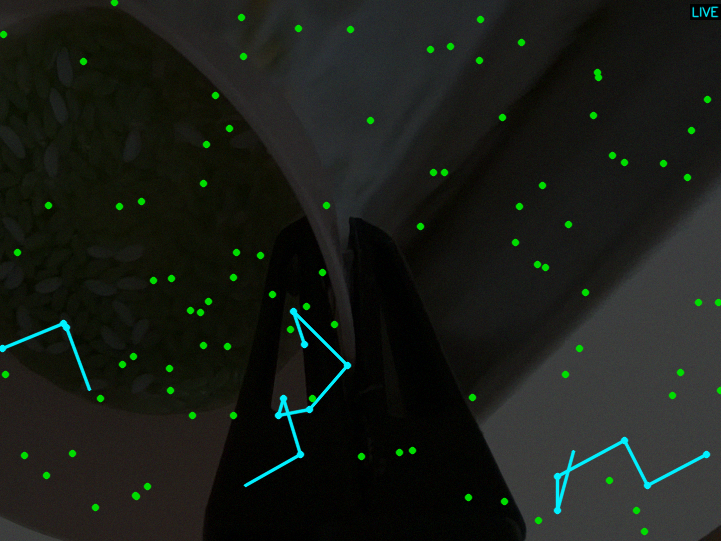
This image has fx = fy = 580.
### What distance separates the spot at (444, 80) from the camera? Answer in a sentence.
The estimated depth of the spot at (444, 80) from the camera is 40.2 cm.

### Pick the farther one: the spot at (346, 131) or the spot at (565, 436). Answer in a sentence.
Between the spot at (346, 131) and the spot at (565, 436), the one lying at greater depth is the spot at (346, 131).

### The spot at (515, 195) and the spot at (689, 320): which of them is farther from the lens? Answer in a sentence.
In terms of distance to the camera, between the spot at (515, 195) and the spot at (689, 320) the larger belongs to the spot at (515, 195).

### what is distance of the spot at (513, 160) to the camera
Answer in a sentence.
In camera coordinates, the spot at (513, 160) has a depth of 40.4 cm.

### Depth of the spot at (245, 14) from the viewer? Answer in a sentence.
The z-distance from the camera to the spot at (245, 14) is 38.4 cm.

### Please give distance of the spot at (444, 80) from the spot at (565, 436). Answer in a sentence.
The spot at (565, 436) lies at a distance from the spot at (444, 80) of about 25.5 cm.

